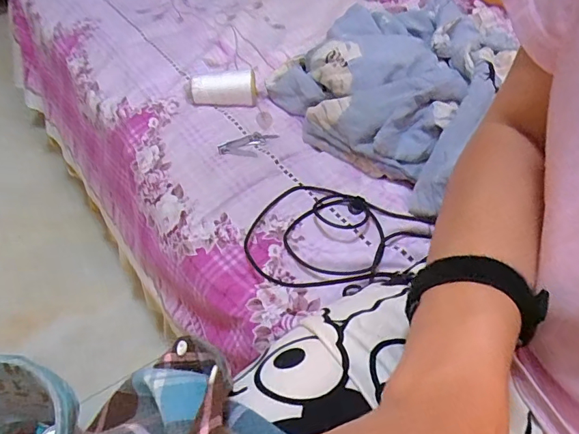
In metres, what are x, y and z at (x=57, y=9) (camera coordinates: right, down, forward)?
(-0.460, -0.411, 0.887)

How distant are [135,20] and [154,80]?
0.174 m

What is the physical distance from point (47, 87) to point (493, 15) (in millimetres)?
1047

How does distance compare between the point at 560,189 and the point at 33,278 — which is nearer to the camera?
the point at 560,189

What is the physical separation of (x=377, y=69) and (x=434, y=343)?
53.1 centimetres

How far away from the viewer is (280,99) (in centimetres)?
76.9

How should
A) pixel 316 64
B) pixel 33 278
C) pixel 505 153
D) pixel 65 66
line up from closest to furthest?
pixel 505 153 → pixel 316 64 → pixel 65 66 → pixel 33 278

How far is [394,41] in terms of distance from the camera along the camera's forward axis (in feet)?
2.420

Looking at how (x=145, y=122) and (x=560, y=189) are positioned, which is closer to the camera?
(x=560, y=189)

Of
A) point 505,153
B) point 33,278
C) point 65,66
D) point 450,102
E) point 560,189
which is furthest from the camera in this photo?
point 33,278

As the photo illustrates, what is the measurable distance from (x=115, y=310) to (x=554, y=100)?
37.40 inches

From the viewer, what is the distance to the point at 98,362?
3.071 feet

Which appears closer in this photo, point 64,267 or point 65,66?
point 65,66

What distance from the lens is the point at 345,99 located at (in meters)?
0.674

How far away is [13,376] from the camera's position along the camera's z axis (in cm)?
66.1

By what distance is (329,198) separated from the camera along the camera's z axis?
24.54 inches

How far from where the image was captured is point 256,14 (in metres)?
0.962

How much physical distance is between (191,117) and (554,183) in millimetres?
579

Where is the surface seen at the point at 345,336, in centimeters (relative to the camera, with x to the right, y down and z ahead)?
(4.0, 8.5, 31.7)

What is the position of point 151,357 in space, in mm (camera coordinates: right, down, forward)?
(-294, 300, 958)

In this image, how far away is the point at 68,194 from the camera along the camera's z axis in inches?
43.50

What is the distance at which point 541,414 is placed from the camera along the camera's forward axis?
0.310 m

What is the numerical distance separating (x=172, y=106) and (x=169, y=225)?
8.74 inches
